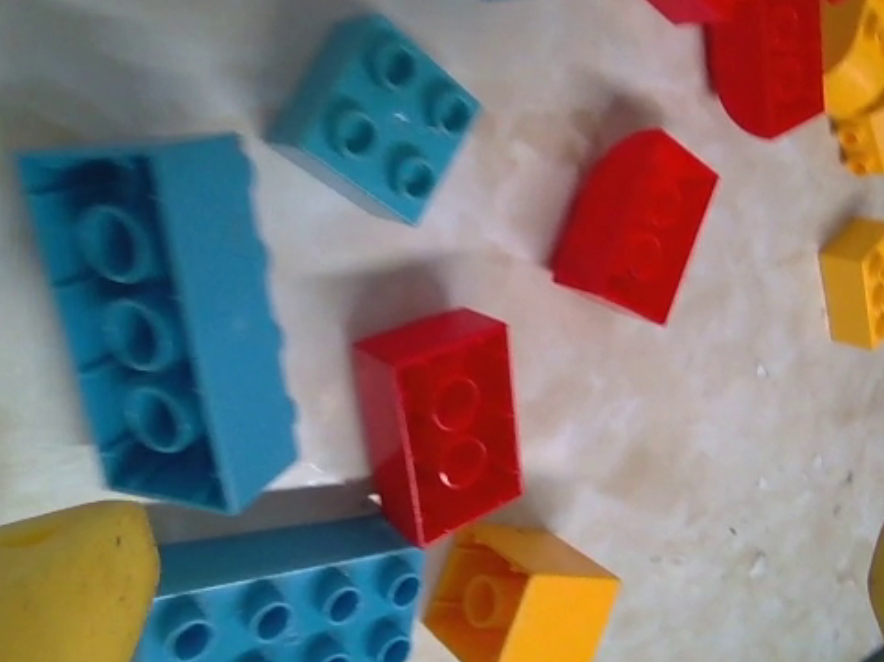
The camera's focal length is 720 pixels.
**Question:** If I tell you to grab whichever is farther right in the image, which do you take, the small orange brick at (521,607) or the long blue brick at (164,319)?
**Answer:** The small orange brick.

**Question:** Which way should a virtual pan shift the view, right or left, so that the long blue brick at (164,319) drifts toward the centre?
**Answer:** Left.

